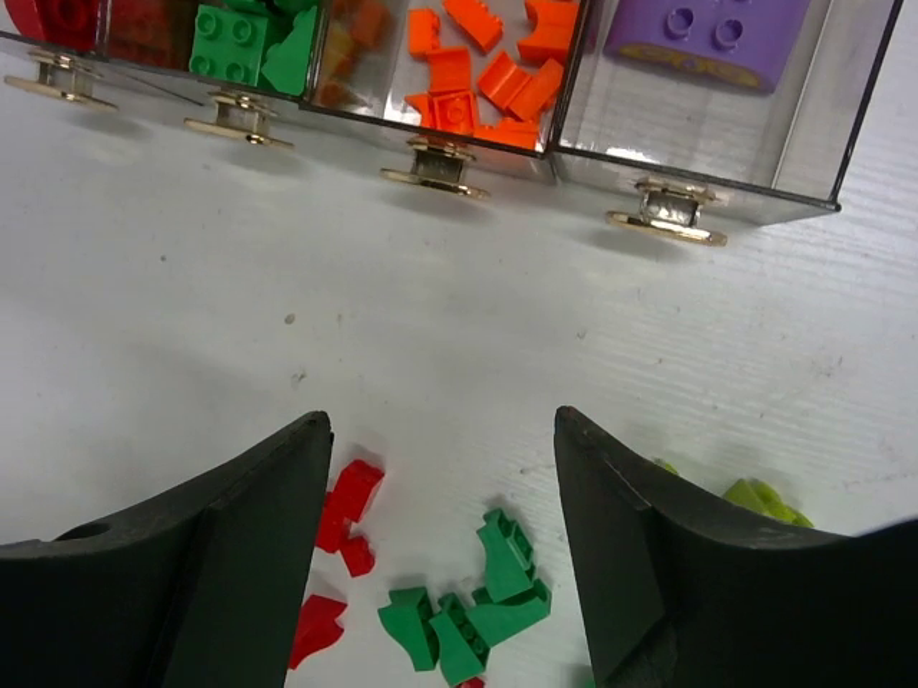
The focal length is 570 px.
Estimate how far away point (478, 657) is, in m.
0.25
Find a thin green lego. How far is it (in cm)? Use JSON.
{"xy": [406, 617], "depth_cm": 24.9}
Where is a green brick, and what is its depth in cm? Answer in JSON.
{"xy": [234, 42], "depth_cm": 22.1}
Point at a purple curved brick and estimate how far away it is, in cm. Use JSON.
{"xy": [737, 42], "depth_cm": 18.3}
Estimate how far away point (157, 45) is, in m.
0.23
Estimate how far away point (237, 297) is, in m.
0.26
